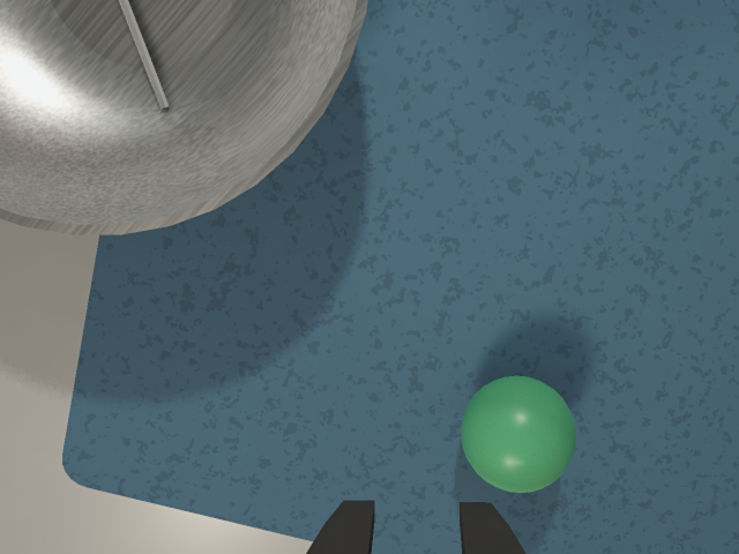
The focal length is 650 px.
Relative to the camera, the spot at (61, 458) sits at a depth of 281 mm.
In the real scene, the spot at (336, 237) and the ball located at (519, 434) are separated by 99 mm, point to point.
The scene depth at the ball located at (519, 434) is 223 mm.
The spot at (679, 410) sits 261 mm from the camera.
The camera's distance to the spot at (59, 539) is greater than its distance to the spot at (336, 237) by 41 mm.
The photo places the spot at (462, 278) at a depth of 252 mm.
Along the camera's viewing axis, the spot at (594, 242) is 245 mm out.
